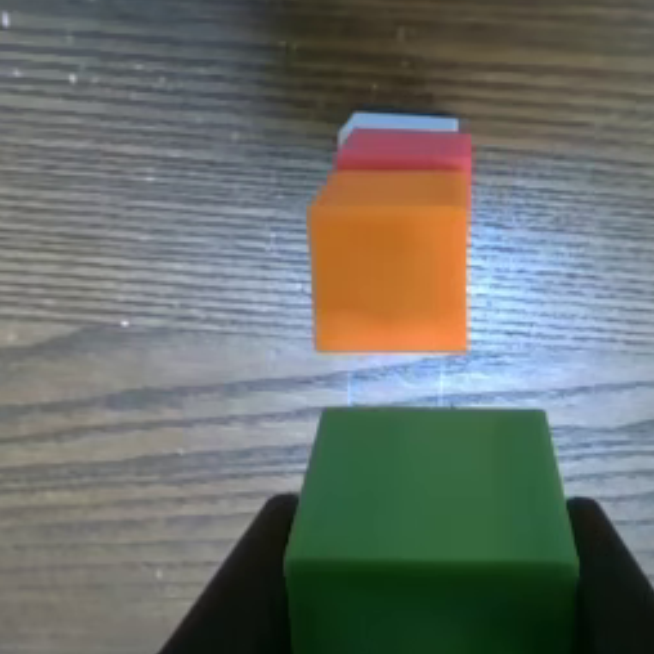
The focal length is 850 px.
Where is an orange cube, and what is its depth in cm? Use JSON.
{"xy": [392, 274], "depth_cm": 14.2}
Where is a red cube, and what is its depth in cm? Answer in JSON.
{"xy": [410, 153], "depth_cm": 16.5}
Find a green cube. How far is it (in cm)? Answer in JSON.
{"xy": [431, 490], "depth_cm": 8.5}
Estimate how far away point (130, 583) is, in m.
0.259
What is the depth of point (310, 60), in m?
0.203
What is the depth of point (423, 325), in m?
0.144
